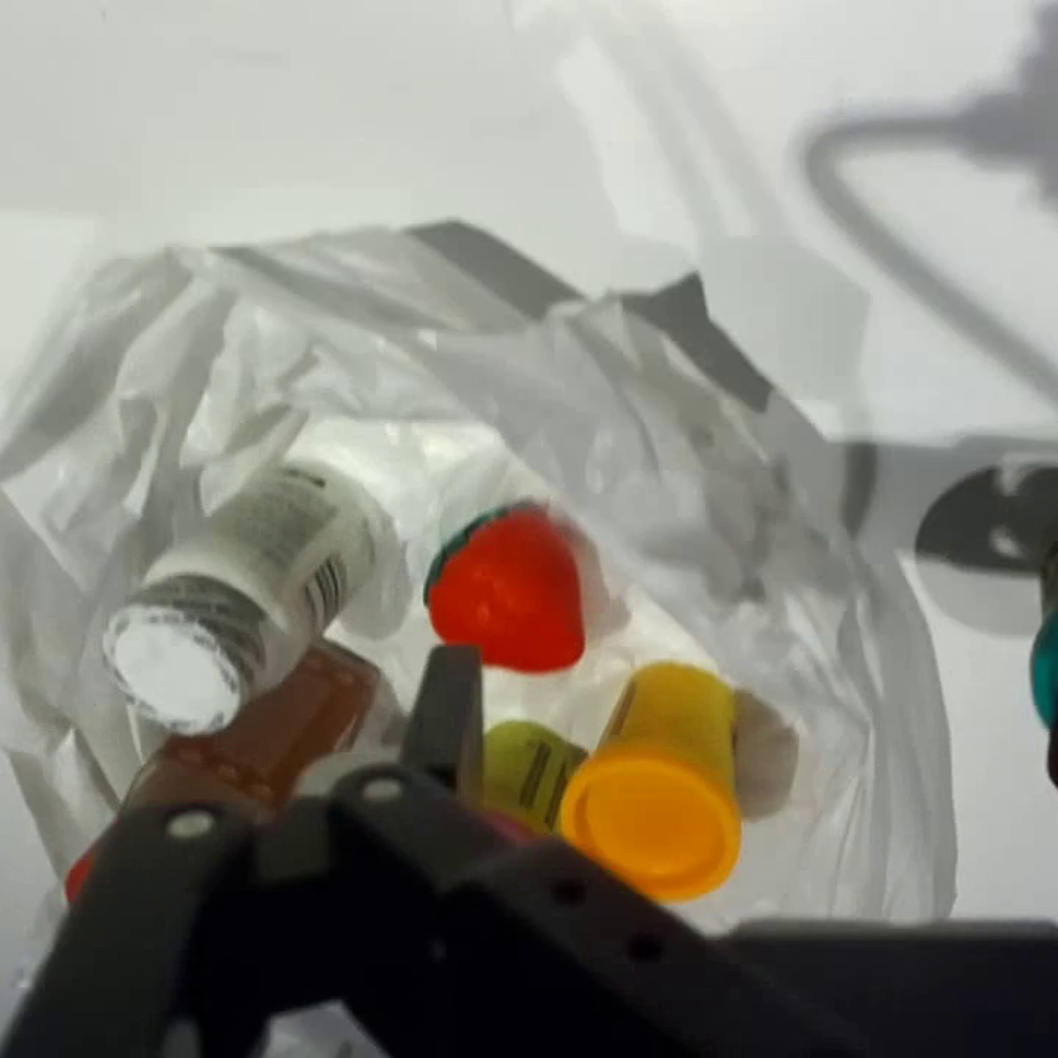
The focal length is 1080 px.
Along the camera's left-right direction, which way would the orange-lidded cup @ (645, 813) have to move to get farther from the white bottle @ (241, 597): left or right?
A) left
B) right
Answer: B)
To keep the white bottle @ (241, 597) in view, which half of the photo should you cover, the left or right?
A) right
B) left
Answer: A)
